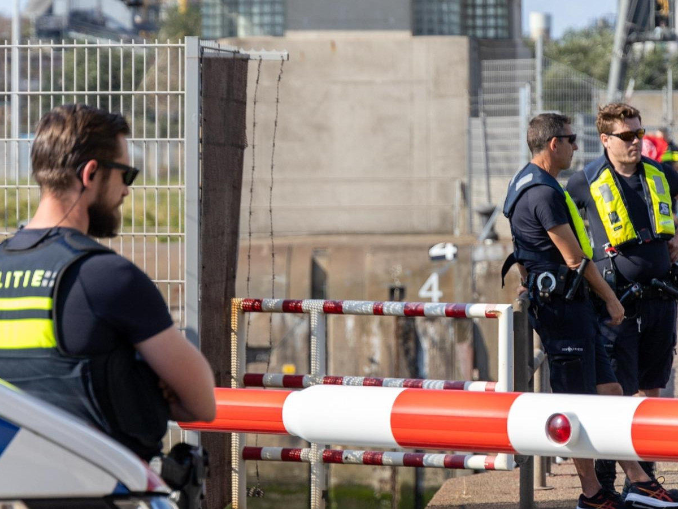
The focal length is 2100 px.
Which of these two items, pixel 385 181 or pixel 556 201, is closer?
pixel 556 201

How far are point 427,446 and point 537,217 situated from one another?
2104 millimetres

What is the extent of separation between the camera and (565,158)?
403 inches

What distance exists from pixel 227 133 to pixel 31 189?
118 centimetres

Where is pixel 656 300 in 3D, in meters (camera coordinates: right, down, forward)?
(1.65, 0.24, 10.96)

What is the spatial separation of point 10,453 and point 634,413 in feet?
11.6

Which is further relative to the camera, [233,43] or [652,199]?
[233,43]

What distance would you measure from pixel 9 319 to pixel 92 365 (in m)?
0.25

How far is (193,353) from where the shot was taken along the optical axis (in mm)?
4969

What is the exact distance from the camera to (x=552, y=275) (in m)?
9.90

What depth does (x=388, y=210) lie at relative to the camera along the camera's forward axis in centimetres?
4309

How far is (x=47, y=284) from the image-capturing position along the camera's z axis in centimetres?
475

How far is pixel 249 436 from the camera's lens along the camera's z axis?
62.4 ft

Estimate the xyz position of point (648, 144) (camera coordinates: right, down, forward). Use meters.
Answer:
(2.84, -1.01, 19.27)

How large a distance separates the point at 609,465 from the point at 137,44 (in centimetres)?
341

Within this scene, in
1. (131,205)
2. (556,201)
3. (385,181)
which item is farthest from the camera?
(385,181)

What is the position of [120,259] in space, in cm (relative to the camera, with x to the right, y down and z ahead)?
(-50, 1, 482)

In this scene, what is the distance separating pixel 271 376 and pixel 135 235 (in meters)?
1.14

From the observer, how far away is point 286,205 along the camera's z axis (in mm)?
43187

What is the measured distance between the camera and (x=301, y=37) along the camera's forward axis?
44656 millimetres

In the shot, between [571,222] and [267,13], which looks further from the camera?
[267,13]

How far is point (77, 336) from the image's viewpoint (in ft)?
15.6

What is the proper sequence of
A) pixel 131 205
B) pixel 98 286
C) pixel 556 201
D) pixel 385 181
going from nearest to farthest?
1. pixel 98 286
2. pixel 556 201
3. pixel 131 205
4. pixel 385 181
